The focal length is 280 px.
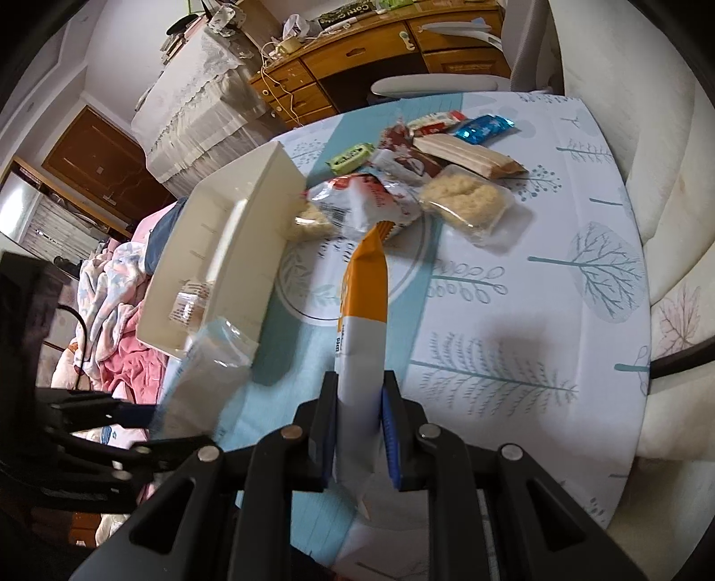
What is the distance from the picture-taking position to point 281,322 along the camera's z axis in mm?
314

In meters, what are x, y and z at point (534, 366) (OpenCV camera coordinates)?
(0.140, 0.046, 0.182)

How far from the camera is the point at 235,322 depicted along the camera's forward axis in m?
0.280

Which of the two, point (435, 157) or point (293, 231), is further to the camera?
point (293, 231)

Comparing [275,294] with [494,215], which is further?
[275,294]

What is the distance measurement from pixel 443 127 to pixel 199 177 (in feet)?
6.569

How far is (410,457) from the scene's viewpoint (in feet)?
0.233

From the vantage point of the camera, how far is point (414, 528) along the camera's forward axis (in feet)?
0.570

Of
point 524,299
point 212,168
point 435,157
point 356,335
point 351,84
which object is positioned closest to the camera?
point 356,335

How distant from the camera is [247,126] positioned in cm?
115.4

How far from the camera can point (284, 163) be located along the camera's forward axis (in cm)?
33.1

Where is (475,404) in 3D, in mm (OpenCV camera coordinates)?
(93, 77, 194)

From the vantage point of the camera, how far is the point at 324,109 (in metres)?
1.078

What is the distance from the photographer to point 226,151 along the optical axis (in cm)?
134.4

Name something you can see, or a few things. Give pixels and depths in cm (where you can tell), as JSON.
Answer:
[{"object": "green candy", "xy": [351, 156], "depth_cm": 34.0}, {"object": "blue wrapper", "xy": [484, 127], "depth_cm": 25.6}, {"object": "rice cracker pack", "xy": [464, 201], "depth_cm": 22.6}, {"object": "cream sofa", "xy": [661, 133]}, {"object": "blue packet", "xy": [201, 371]}]

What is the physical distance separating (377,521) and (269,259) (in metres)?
0.312

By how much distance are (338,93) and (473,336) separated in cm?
138.1

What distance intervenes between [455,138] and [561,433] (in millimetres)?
332
